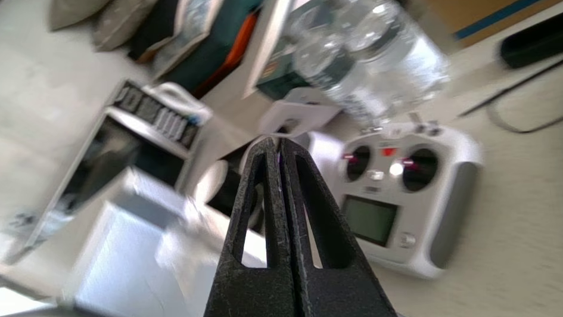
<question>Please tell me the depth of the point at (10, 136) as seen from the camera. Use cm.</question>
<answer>~124.9 cm</answer>
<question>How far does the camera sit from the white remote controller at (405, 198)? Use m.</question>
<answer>~0.424 m</answer>
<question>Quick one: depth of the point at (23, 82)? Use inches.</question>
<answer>~52.3 in</answer>
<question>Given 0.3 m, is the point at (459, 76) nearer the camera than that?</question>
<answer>no</answer>
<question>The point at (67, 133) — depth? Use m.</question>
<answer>~1.385 m</answer>
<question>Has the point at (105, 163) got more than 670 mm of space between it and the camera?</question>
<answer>yes</answer>
